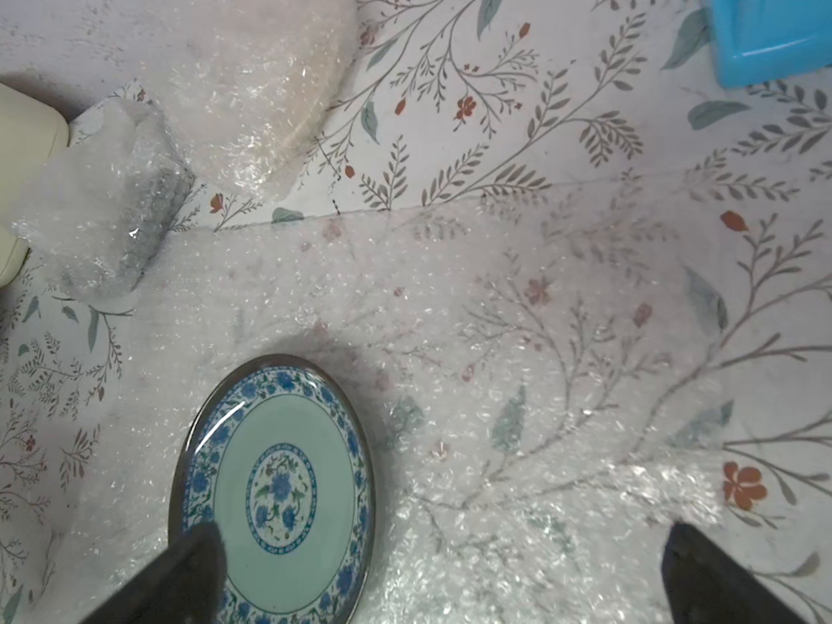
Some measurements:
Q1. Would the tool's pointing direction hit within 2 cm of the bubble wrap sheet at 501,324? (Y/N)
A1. N

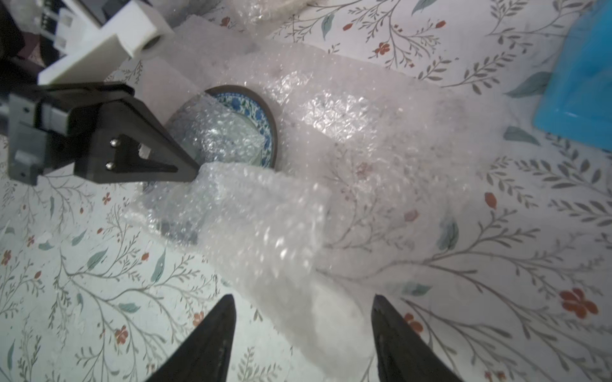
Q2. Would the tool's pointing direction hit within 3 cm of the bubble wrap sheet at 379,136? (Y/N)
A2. N

